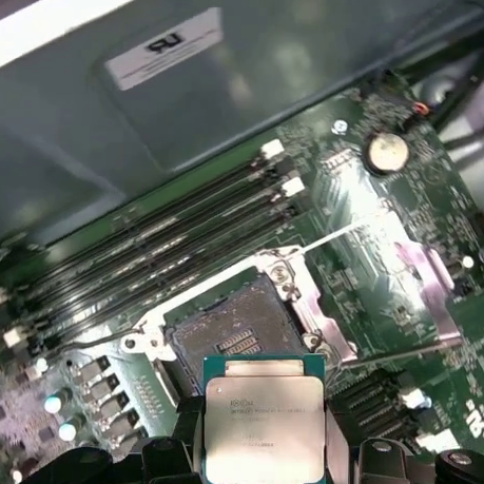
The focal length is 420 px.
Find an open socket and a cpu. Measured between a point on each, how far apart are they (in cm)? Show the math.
Open socket: at (232, 330), depth: about 20.8 cm
Cpu: at (265, 417), depth: about 14.9 cm
Offset in the image plane: about 2.3 cm
Depth offset = 20.8 - 14.9 = 5.9 cm
Straight-line distance = sqrt(offset in the image plane^2 + depth offset^2) = sqrt(2.3^2 + 5.9^2) = 6.3 cm
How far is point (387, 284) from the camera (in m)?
0.214
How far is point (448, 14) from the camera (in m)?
0.192
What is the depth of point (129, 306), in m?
0.210
